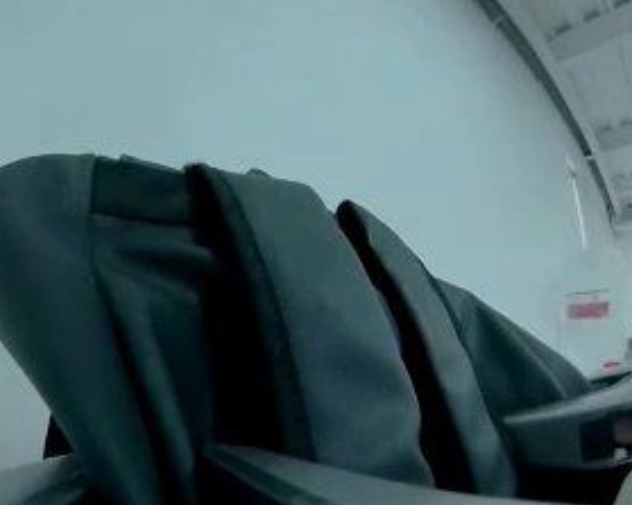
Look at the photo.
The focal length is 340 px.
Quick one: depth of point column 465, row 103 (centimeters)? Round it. 114
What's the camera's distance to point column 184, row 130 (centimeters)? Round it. 41
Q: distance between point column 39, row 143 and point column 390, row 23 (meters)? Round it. 0.98
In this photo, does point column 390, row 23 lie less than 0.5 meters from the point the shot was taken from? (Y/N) N
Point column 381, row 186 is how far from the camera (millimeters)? 672
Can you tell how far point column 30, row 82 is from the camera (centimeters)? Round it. 28
